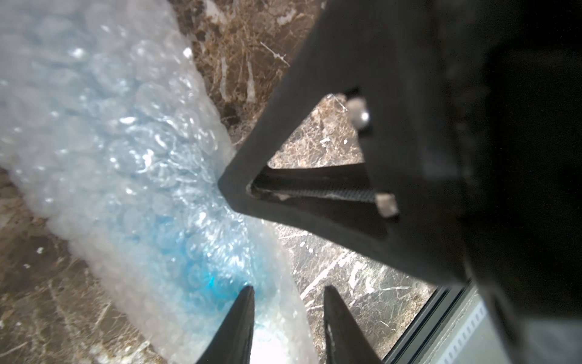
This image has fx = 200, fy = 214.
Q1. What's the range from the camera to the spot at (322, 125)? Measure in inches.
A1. 6.2 inches

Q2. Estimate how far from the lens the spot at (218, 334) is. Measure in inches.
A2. 2.6 inches

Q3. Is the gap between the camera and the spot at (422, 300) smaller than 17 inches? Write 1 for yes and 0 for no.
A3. 1

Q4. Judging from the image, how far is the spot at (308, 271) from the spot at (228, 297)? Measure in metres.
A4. 0.083 metres

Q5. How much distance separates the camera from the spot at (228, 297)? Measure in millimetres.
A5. 109 millimetres

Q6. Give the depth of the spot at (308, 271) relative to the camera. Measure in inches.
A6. 6.9 inches

